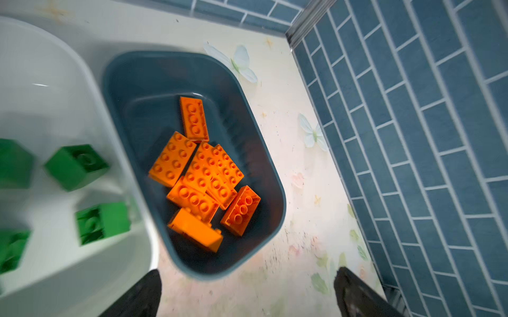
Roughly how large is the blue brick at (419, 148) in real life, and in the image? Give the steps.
Real size ≈ 21.2 cm
Edge pixels: (395, 89), (434, 185)
Apparent size = √((434 - 395)² + (185 - 89)²) = 104 px
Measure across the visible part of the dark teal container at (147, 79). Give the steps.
Real size ≈ 24.3 cm
Edge pixels: (155, 51), (242, 262)
Apparent size = √((242 - 155)² + (262 - 51)²) = 228 px
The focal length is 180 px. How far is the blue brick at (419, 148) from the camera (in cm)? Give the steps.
Distance = focal length × real size / apparent size = 180 × 21.2 / 104 = 36.7 cm
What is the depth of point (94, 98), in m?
0.160
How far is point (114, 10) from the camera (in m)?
0.253
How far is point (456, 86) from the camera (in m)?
0.326
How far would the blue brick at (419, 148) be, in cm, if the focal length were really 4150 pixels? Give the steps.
Distance = focal length × real size / apparent size = 4150 × 21.2 / 104 = 846.0 cm
